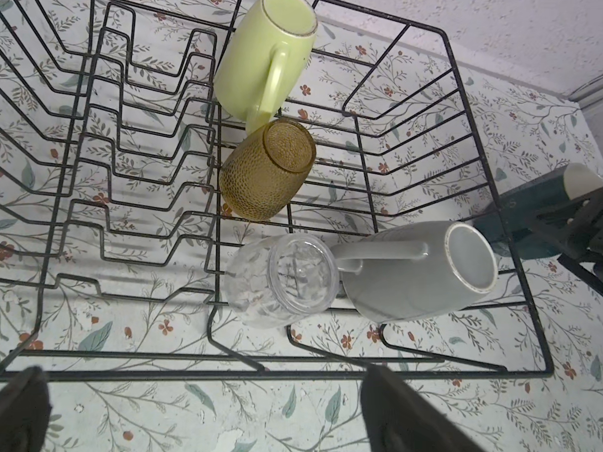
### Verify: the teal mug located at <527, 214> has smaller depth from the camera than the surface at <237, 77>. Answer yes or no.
No.

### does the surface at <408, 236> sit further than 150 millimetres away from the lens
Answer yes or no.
Yes.

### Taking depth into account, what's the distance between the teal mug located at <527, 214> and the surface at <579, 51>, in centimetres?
46.5 centimetres.

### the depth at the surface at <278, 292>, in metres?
0.243 metres.

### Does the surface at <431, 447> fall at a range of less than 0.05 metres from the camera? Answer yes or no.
No.

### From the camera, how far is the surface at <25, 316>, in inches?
9.1 inches.

